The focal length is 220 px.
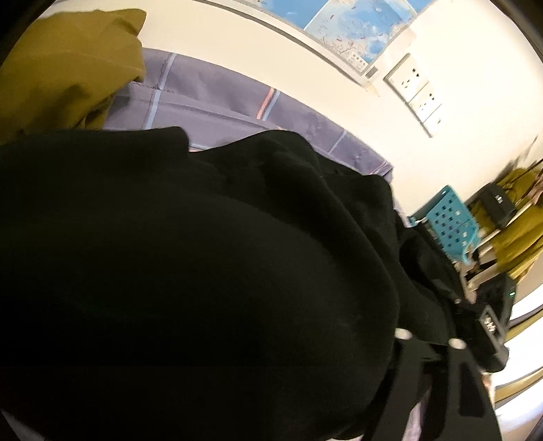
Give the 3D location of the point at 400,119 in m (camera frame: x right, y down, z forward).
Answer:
(0.289, -0.234, 0.384)

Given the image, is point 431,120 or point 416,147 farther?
point 416,147

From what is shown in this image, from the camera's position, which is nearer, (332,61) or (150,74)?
(150,74)

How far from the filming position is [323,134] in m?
0.39

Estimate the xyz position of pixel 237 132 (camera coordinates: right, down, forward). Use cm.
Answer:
(-3.7, -9.6, 22.0)

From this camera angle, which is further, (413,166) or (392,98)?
(413,166)

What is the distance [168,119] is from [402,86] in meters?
0.43

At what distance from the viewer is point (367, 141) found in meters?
0.43

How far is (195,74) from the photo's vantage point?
243 mm

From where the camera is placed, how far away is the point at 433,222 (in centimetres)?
66.8

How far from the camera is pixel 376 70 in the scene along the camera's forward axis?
29.0cm

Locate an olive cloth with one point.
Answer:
(62, 72)

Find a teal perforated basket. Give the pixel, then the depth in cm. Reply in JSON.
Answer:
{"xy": [449, 221], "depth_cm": 60.0}

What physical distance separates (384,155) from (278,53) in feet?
1.18

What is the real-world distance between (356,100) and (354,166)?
162 millimetres

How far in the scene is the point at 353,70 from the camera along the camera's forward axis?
29.1 centimetres

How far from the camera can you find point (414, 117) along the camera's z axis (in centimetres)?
37.6

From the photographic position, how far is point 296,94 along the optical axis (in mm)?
323

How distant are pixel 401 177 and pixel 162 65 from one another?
64.4cm
